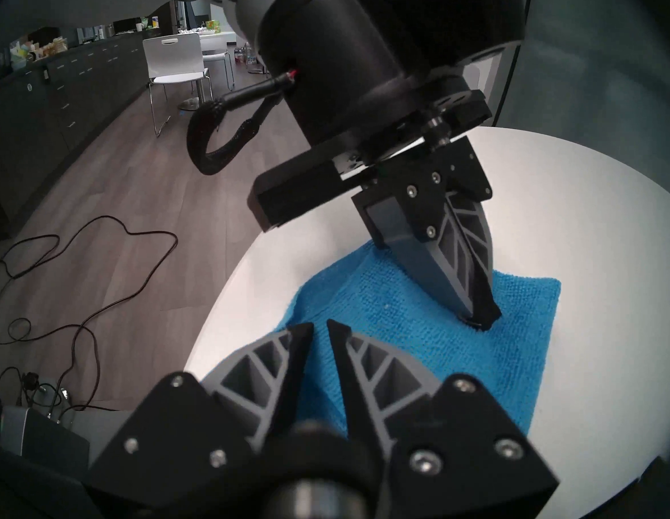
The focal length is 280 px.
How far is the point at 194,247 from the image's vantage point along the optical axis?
1265mm

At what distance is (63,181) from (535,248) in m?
2.635

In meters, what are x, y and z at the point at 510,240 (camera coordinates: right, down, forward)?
(0.140, -0.015, 0.214)

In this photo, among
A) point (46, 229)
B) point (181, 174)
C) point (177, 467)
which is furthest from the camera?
point (181, 174)

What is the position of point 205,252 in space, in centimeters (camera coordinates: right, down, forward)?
(-60.5, -3.3, 124.9)

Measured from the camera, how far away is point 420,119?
0.098 meters

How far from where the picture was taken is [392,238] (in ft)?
0.416

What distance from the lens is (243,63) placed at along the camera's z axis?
4.600 metres

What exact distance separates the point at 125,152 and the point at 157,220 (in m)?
1.144

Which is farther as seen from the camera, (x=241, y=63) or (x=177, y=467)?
(x=241, y=63)

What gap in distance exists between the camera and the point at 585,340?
14.8 centimetres

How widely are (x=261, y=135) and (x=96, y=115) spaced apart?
1.619m

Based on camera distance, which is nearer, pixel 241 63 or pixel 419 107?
pixel 419 107

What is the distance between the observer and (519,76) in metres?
0.850

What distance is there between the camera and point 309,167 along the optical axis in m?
0.095

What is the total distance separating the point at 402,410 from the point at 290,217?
72 mm

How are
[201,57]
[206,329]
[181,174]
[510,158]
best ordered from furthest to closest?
[201,57] > [181,174] > [510,158] > [206,329]

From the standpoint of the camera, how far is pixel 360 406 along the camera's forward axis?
74mm

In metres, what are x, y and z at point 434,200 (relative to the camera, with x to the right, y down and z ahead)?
(0.042, -0.025, 0.116)

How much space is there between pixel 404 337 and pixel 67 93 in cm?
286.5

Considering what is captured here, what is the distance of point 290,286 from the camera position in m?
0.163

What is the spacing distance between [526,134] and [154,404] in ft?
1.904

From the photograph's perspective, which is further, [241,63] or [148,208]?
[241,63]
